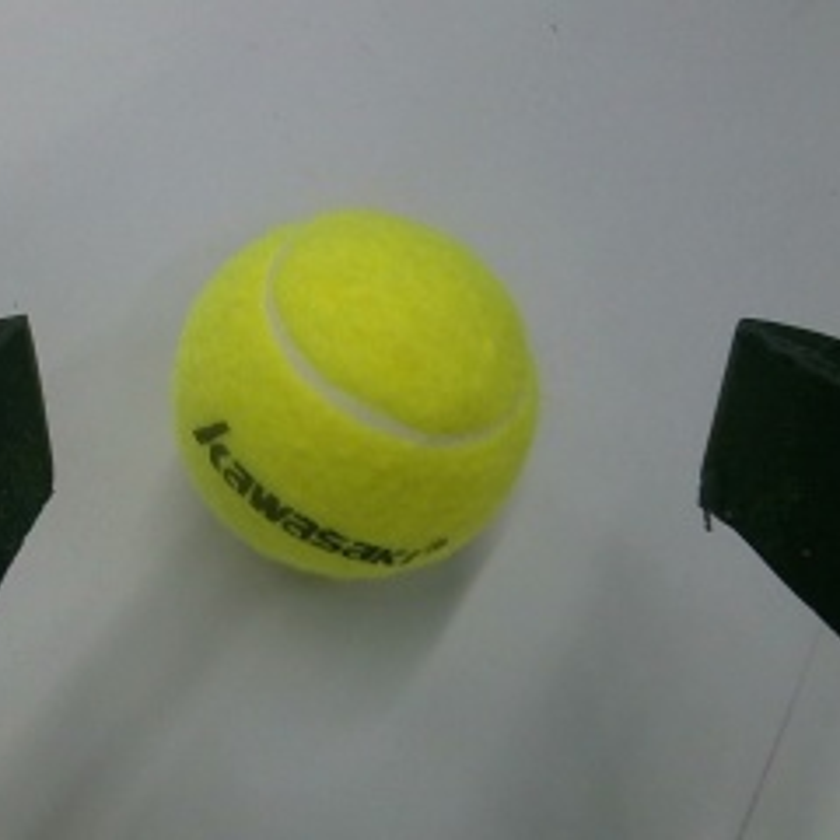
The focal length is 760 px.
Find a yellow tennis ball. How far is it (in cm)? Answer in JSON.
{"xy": [358, 390], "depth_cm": 11.0}
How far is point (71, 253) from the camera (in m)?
0.186
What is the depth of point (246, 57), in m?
0.229
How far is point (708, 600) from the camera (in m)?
0.171
